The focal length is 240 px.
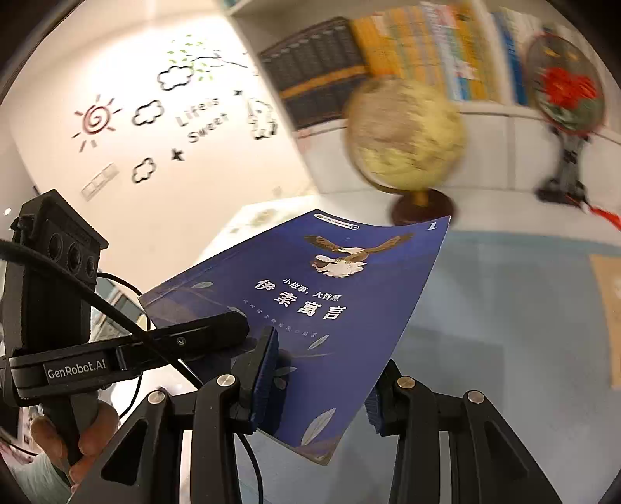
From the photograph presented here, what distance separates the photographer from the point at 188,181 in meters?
1.34

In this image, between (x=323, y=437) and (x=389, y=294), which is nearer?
(x=323, y=437)

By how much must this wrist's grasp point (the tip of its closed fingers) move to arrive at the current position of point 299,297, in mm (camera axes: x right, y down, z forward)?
(-9, -22, 17)

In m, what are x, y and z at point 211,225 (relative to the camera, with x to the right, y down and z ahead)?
(-0.712, -0.346, 1.547)

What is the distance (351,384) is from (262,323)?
0.07 m

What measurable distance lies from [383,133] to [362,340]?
279 millimetres

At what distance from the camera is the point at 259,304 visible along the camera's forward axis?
0.14 meters

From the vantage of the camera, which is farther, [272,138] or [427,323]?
[272,138]

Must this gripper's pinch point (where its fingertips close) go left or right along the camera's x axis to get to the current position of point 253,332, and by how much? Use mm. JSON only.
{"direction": "left", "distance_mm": 34}

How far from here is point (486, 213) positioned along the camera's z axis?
1.162 feet

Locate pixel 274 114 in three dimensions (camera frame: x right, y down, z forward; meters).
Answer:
(-0.372, -1.533, 1.896)

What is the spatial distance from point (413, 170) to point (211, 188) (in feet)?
5.13

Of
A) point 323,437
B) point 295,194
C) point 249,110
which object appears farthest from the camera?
point 295,194

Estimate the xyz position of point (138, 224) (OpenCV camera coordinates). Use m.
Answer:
(-1.022, -0.291, 1.106)

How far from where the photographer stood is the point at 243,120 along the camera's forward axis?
1.64 metres

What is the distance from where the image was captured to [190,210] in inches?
54.90

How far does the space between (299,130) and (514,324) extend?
1.880 ft

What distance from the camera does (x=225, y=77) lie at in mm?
1361

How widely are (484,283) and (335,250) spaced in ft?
0.76

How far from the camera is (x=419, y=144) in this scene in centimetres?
25.0

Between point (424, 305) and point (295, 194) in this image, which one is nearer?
point (424, 305)

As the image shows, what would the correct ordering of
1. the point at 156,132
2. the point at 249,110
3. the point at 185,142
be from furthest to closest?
the point at 249,110, the point at 185,142, the point at 156,132

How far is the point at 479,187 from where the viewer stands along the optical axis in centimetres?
40.5

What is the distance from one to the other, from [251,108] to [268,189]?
2.587 feet

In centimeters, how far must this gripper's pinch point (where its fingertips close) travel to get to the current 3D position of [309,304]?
2.1

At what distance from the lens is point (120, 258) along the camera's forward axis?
1038 mm

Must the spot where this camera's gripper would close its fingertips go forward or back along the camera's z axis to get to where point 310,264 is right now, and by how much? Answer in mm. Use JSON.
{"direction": "forward", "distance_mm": 47}
